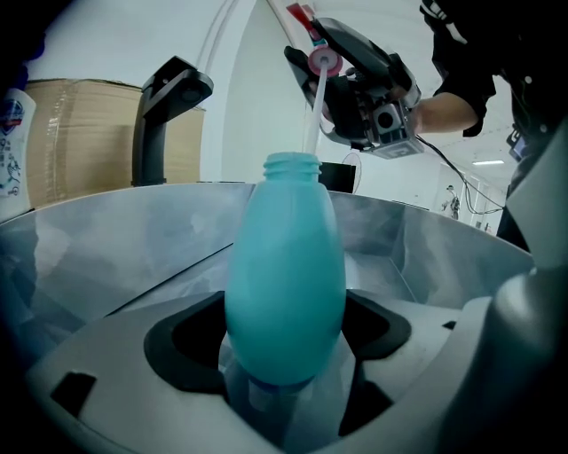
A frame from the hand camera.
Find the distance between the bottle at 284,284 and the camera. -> 6.3 cm
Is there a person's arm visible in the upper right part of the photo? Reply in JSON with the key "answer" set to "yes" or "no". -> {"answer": "yes"}
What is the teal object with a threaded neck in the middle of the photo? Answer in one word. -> Bottle
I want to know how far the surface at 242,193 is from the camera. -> 28.9 cm
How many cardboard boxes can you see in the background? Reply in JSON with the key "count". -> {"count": 1}
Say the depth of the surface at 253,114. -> 75.0 cm
